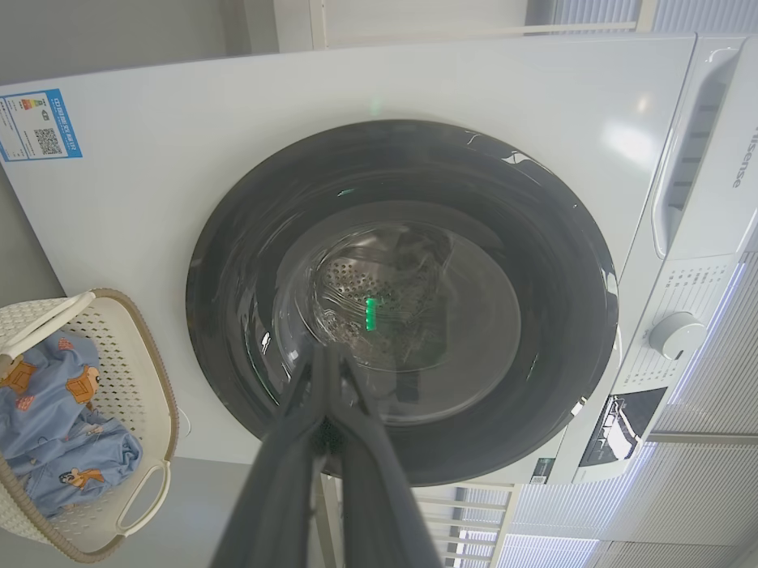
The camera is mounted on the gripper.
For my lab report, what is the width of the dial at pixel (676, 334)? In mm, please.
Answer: 51
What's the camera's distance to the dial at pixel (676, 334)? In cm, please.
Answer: 41.5
